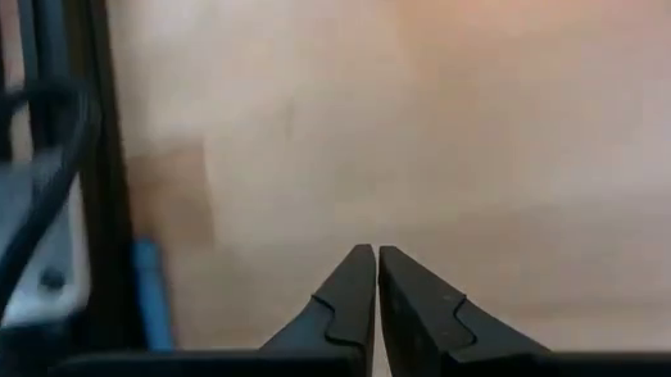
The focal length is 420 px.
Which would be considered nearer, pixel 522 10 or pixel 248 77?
pixel 522 10

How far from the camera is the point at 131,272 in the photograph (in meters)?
0.144

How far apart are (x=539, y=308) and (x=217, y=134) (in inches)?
4.63

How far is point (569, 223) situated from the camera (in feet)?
0.384

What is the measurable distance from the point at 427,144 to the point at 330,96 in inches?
1.40

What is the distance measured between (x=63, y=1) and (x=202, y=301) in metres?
0.115

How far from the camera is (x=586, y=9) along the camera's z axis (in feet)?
0.388

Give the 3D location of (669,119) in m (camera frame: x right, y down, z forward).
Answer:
(0.091, -0.019, 0.112)

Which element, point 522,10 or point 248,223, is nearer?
point 522,10

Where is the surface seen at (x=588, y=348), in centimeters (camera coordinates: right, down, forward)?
(7.1, 4.5, 11.4)

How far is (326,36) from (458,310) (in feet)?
0.334

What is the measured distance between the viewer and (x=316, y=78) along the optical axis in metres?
0.139

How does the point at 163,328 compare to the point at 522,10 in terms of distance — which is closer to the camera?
the point at 522,10

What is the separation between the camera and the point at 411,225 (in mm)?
129

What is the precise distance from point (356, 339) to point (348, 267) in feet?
0.097

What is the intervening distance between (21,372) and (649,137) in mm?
194

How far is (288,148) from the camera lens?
0.140 metres

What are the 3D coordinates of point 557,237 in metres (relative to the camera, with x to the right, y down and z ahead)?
(0.064, 0.014, 0.118)

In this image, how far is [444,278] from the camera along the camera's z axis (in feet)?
0.411

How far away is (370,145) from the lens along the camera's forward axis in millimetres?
133

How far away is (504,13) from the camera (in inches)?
4.88
